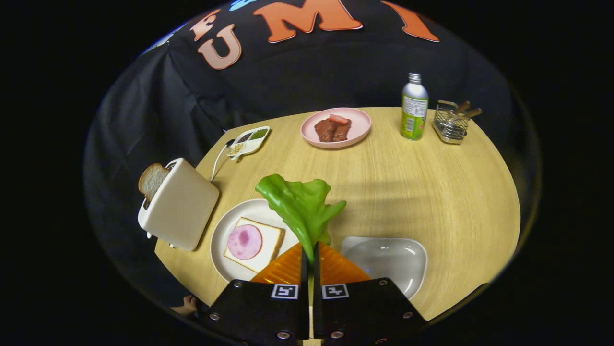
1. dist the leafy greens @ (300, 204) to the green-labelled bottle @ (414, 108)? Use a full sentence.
The straight-line distance between the leafy greens @ (300, 204) and the green-labelled bottle @ (414, 108) is 32.3 cm.
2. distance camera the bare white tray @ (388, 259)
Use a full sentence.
Relative to the camera, the bare white tray @ (388, 259) sits at a depth of 18.0 cm.
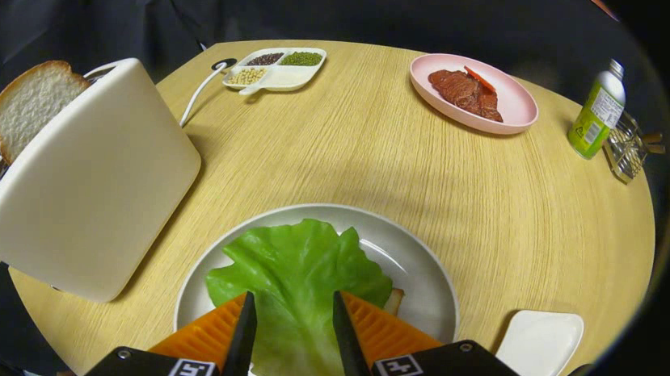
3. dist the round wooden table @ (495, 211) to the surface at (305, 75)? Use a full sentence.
The straight-line distance between the round wooden table @ (495, 211) and the surface at (305, 75) is 33.0 cm.
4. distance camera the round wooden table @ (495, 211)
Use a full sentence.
Relative to the camera, the round wooden table @ (495, 211) sits at a depth of 22.8 cm.
